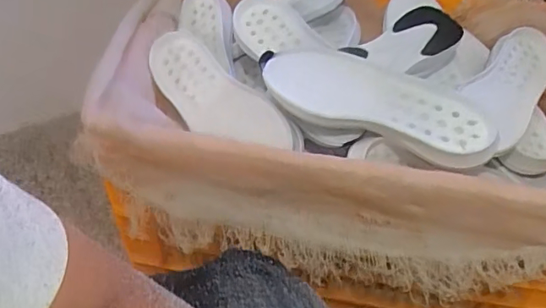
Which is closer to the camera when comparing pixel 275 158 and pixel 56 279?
pixel 56 279

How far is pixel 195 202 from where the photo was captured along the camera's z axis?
2.298 ft

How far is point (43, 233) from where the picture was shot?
0.834 feet

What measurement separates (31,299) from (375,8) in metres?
0.824

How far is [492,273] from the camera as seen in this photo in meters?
0.580

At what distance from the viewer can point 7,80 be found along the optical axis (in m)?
1.121

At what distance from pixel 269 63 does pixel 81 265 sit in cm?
45.9

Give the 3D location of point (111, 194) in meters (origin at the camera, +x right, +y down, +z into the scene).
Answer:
(-0.202, 0.050, 0.643)

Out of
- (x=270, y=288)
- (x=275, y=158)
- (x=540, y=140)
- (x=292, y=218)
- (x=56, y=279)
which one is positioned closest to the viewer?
(x=56, y=279)

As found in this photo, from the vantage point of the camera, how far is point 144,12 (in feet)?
2.656

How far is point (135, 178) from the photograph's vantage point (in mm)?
654

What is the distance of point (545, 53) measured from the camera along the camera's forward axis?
0.788 metres

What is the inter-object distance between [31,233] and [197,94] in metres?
0.491

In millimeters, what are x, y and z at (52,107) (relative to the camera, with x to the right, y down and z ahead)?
(-507, -106, 1182)

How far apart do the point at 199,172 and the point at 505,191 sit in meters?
0.351

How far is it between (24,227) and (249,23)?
1.934 ft

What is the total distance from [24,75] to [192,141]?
67.8cm

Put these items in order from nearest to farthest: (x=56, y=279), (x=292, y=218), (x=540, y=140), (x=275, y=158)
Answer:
(x=56, y=279) < (x=275, y=158) < (x=292, y=218) < (x=540, y=140)

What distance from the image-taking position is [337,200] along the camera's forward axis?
0.615 meters

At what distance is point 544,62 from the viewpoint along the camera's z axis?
78.7 centimetres

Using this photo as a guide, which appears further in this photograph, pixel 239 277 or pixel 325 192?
pixel 325 192

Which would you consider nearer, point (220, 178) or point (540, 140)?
point (220, 178)

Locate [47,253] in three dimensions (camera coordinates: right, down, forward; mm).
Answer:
(-110, 49, 251)
